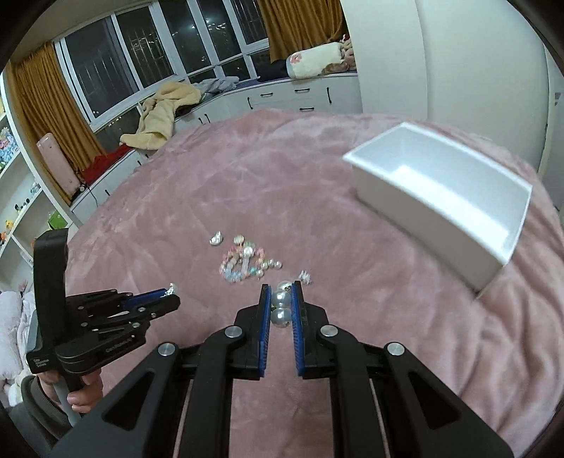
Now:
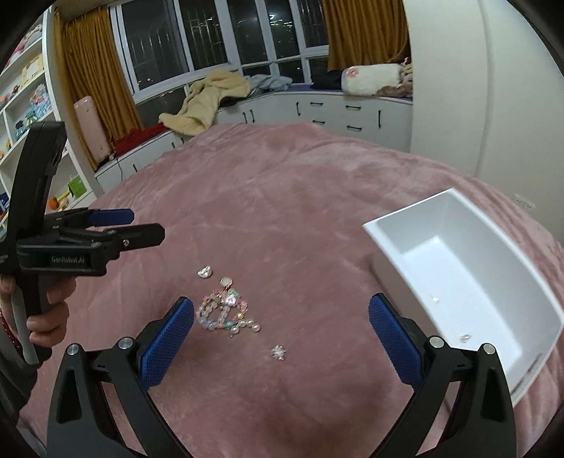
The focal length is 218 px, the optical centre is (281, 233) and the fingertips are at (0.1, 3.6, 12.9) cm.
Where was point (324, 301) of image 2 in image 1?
[329, 228]
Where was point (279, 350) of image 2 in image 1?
[305, 275]
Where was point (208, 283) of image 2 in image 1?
[222, 246]
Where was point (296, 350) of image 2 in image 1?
[319, 270]
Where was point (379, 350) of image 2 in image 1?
[389, 248]
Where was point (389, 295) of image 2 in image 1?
[380, 211]
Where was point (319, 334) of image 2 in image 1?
[334, 252]
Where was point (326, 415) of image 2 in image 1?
[368, 312]
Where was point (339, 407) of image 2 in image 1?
[376, 302]
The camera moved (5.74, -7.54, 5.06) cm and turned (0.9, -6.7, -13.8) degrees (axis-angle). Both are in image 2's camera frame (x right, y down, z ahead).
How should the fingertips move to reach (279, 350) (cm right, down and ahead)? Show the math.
Match in image 1: (305, 275)
Lens distortion: too large to triangulate
Depth ≈ 25.1 cm
Right of the camera ≈ -0.3 cm
Down from the camera ≈ 15.1 cm
From the fingertips = (right, down, depth) − fingertips = (-0.3, 15.1, 25.1) − (0.1, 3.6, 12.9) = (-0.4, 11.5, 12.2) cm
If I closed now, would that point be between the fingertips? no
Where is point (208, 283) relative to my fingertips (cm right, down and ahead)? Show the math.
Match in image 1: (222, 246)
Lens distortion: too large to triangulate
Depth ≈ 34.5 cm
Right of the camera ≈ -12.4 cm
Down from the camera ≈ 8.4 cm
From the fingertips = (right, down, depth) − fingertips = (-12.4, 8.4, 34.5) − (0.1, 3.6, 12.9) = (-12.5, 4.8, 21.6) cm
If I closed now, would that point be between the fingertips? no
